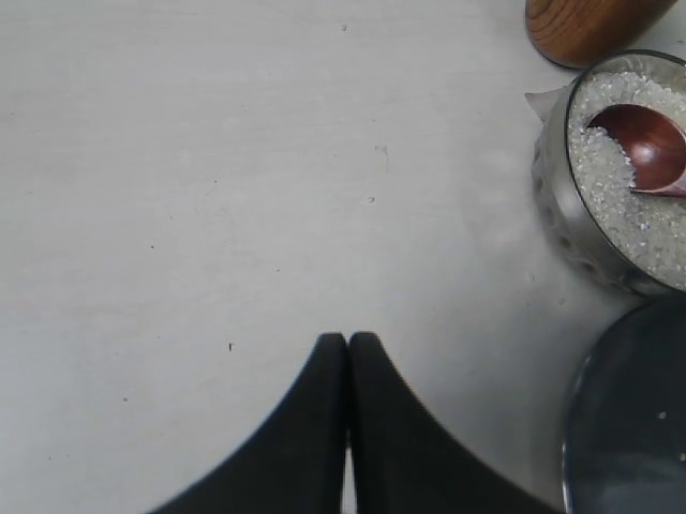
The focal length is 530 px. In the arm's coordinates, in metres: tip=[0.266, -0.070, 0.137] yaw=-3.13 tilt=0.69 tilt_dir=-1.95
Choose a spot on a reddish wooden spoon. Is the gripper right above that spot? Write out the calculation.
Reddish wooden spoon: pixel (654, 141)
Spot straight below the gripper: (252, 377)
Error right in the picture ≈ 0.213 m
Error up in the picture ≈ 0.129 m
Picture right, in the arm's axes = (cos(yaw), sin(yaw)) = (cos(-3.13), sin(-3.13)) = (-1.000, -0.012)
Picture up, in the arm's axes = (-sin(yaw), cos(yaw)) = (0.012, -1.000)
Move = error right × picture right + error up × picture up = 0.213 × (-1.000, -0.012) + 0.129 × (0.012, -1.000) = (-0.211, -0.132) m
Target = tip + move = (0.266, -0.070) + (-0.211, -0.132) = (0.055, -0.202) m
Length of the move = √((-0.211)² + (-0.132)²) = 0.249 m
Lined up (within 0.02 m)? 0.249 ≥ 0.02, so no
